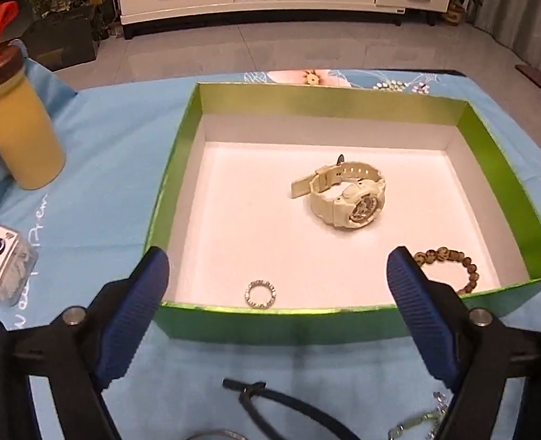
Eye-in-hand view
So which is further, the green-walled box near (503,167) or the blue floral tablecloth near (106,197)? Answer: blue floral tablecloth
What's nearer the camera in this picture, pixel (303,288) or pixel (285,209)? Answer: pixel (303,288)
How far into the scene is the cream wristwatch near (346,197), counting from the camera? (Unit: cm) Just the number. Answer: 24.7
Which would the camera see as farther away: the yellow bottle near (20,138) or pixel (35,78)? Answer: pixel (35,78)
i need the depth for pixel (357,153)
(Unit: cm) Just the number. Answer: 32.5
